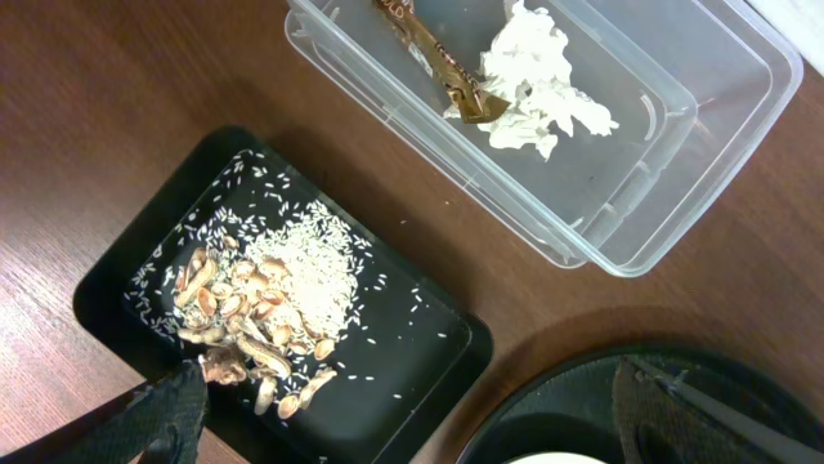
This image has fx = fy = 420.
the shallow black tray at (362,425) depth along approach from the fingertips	16.8 cm
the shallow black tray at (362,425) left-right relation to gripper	Left
